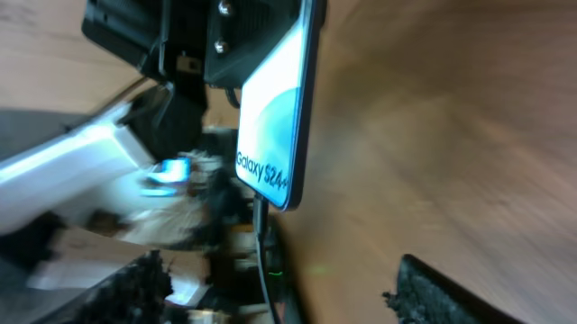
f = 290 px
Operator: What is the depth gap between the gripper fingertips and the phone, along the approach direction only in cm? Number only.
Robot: 6.3
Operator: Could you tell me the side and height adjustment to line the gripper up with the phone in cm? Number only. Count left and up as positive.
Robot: 0.3, 4.7
